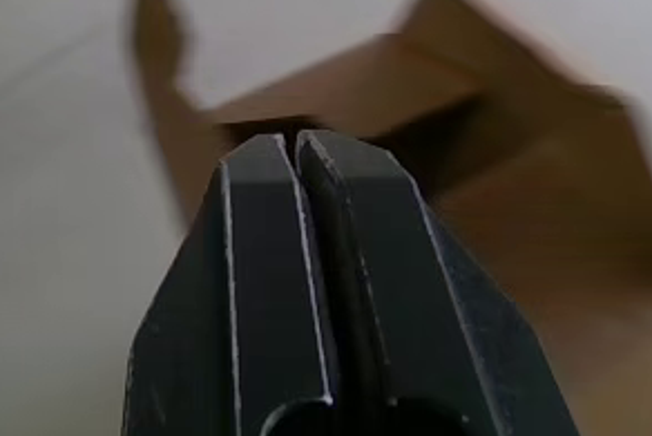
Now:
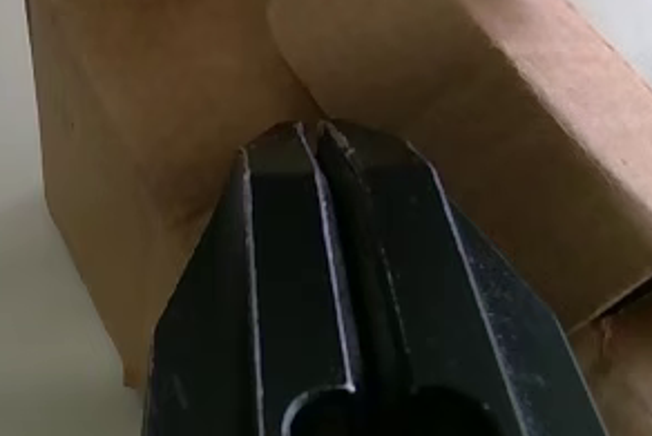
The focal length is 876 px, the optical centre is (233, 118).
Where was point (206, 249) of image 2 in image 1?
on the gripper
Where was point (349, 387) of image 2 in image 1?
on the gripper
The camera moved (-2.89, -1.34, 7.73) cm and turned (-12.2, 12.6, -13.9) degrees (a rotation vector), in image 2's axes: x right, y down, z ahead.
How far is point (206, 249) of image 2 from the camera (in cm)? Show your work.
Match in image 1: it moves with the camera, so can't triangulate
Depth ≈ 7.3 cm
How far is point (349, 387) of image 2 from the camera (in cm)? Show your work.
Match in image 1: it moves with the camera, so can't triangulate
Depth ≈ 6.0 cm
